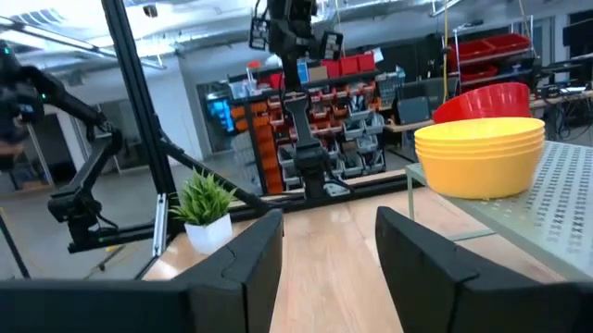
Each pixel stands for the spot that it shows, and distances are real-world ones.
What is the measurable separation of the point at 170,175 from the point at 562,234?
2.379 feet

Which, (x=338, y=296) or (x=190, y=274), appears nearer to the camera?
(x=190, y=274)

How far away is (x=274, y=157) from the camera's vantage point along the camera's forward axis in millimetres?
2844

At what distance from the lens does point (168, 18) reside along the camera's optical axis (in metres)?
4.141

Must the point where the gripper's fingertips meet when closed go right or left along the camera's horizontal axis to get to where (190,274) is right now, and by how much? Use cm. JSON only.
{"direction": "left", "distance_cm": 3.2}

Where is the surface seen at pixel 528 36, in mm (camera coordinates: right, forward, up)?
(3486, 4484, 2000)

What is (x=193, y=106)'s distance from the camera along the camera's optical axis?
4924mm

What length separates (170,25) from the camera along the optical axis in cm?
430.7

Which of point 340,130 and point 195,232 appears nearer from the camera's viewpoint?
point 195,232

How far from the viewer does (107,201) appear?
16.349 feet

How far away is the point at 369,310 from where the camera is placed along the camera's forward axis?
0.364m

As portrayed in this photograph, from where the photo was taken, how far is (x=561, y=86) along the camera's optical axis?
234.5 cm

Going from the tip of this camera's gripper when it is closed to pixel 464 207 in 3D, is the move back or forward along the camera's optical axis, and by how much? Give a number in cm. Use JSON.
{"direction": "forward", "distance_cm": 19.0}

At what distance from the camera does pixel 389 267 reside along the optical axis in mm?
92

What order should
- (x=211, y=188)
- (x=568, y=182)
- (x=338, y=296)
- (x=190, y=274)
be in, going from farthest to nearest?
(x=211, y=188)
(x=338, y=296)
(x=568, y=182)
(x=190, y=274)

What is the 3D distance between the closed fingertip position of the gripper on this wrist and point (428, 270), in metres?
0.044

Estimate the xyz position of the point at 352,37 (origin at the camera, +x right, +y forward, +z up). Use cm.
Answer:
(84.4, 459.4, 202.1)

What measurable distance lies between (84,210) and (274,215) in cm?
83.6

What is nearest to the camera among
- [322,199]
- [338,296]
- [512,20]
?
[338,296]

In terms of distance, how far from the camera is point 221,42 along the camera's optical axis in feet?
15.641

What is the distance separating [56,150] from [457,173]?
5.965 metres

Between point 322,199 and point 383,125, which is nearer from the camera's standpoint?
point 322,199

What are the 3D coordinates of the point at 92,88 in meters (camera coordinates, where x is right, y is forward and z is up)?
(-3.207, 4.643, 1.259)

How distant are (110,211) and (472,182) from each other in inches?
198.53

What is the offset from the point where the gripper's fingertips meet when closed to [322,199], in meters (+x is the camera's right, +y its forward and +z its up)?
(0.052, 0.635, -0.057)

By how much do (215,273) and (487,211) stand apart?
0.919ft
